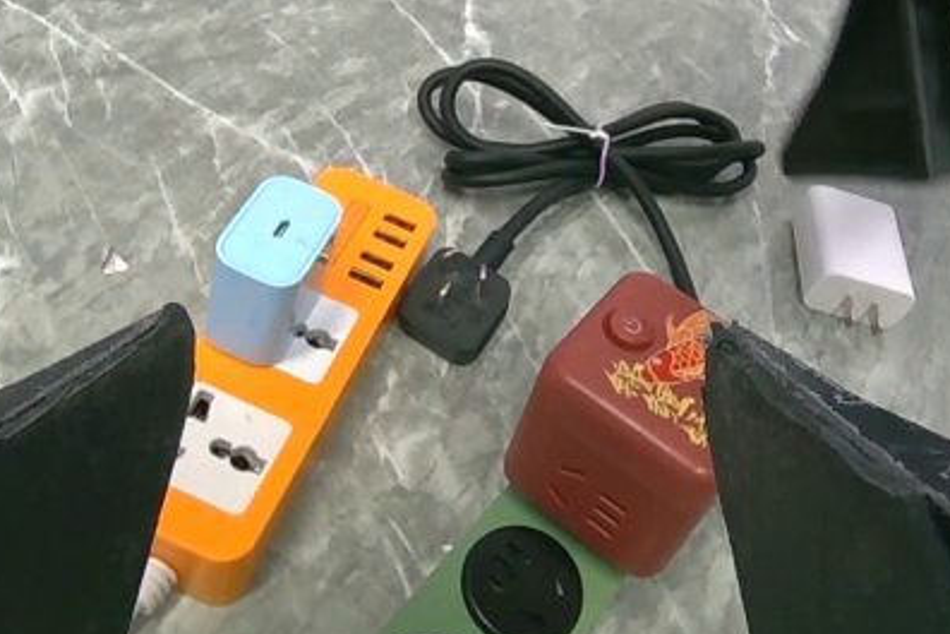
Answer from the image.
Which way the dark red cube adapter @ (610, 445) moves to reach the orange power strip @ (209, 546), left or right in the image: left.
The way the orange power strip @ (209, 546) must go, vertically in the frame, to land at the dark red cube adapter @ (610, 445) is up.
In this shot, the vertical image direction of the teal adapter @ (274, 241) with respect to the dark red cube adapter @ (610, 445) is up.
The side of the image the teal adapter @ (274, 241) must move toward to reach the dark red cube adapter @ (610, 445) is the right.
